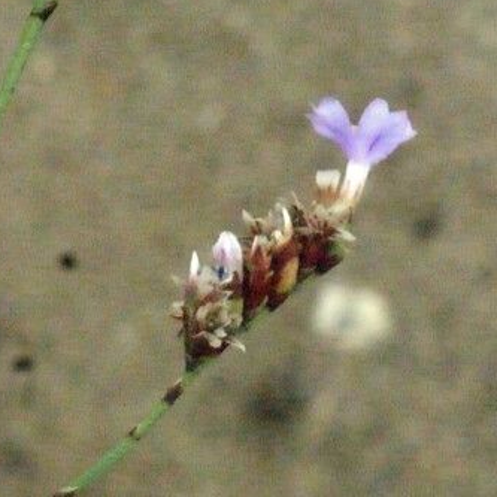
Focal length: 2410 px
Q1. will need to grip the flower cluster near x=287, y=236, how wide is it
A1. A gripper closing on the flower cluster near x=287, y=236 needs an opening of about 7 mm.

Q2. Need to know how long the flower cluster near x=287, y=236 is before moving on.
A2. End to end, the flower cluster near x=287, y=236 spans about 23 mm.

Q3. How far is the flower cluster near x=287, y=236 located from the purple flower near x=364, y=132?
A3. The purple flower near x=364, y=132 lies at a distance from the flower cluster near x=287, y=236 of about 12 mm.

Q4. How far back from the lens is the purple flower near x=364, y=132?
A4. The purple flower near x=364, y=132 has a depth from the camera of 175 mm.

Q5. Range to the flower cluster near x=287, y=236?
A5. The estimated depth of the flower cluster near x=287, y=236 from the camera is 168 mm.

